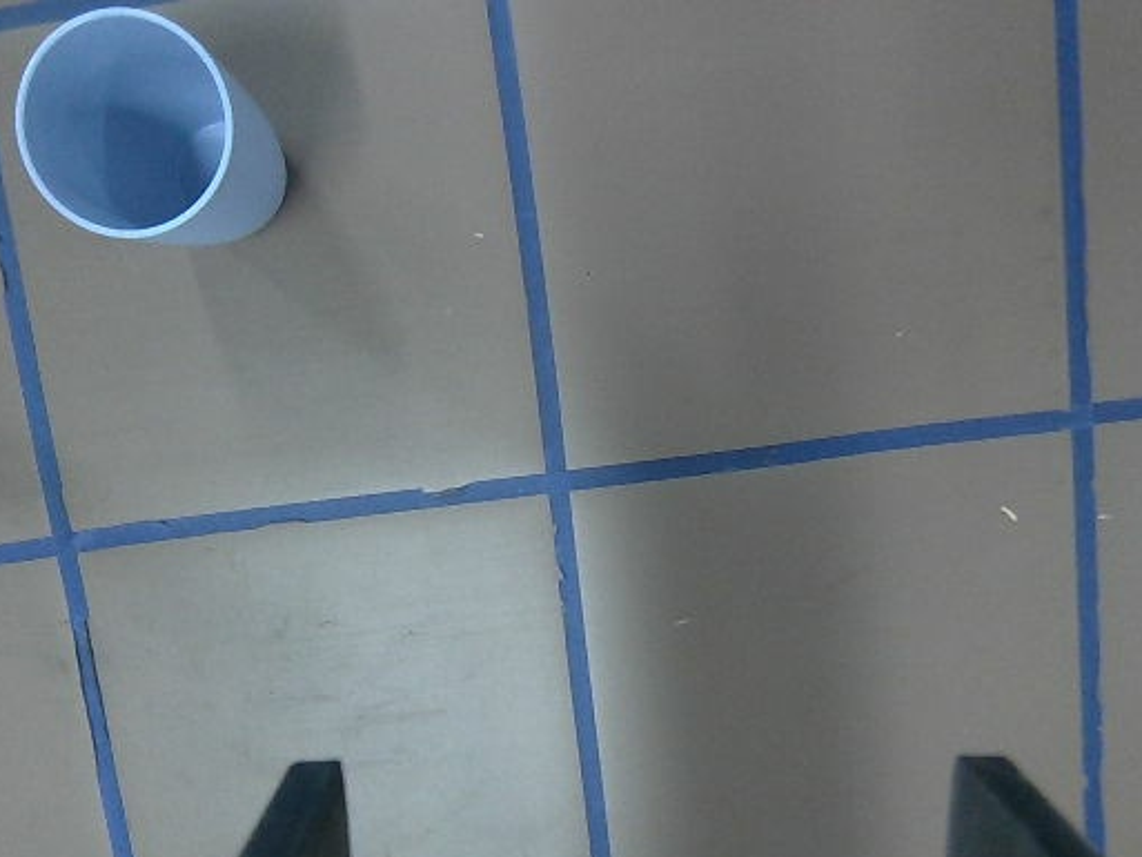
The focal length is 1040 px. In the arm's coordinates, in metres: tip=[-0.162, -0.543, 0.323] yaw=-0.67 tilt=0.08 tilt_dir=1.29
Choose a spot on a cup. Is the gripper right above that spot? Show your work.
Cup: pixel (145, 145)
Spot straight below the gripper: (634, 517)
Offset right in the image ≈ -0.207 m
Offset up in the image ≈ 0.166 m
Image right, in the arm's axes = (cos(yaw), sin(yaw)) = (cos(-0.67), sin(-0.67)) = (0.784, -0.621)
Image up, in the arm's axes = (-sin(yaw), cos(yaw)) = (0.621, 0.784)
Move = offset right * image right + offset up * image up = -0.207 * (0.784, -0.621) + 0.166 * (0.621, 0.784) = (-0.059, 0.259) m
New position = tip + move = (-0.162, -0.543) + (-0.059, 0.259) = (-0.221, -0.284) m
Distance to move = sqrt((-0.059)^2 + 0.259^2) = 0.266 m
Lined up (within 0.02 m)? 0.266 >= 0.02, so no
